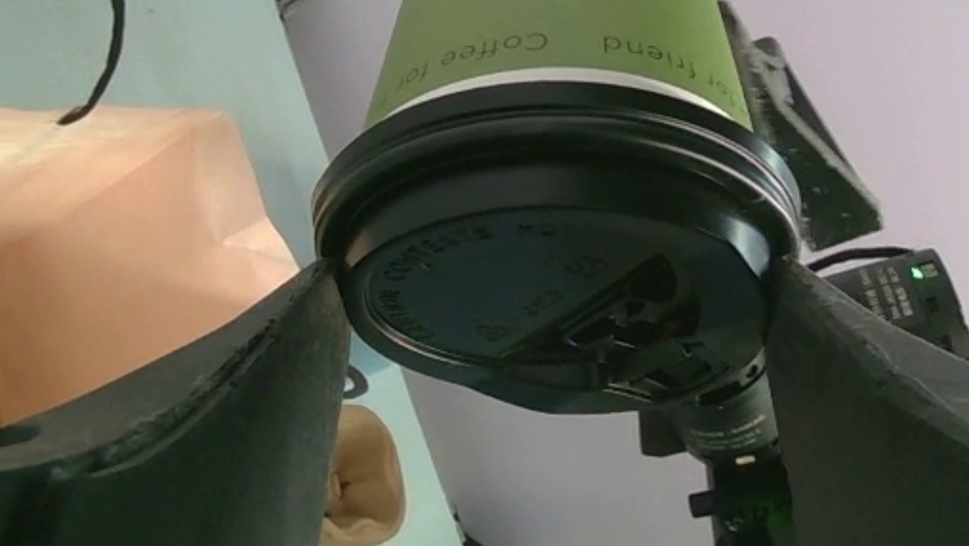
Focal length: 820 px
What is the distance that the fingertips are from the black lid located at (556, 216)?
I'd put it at 4 cm.
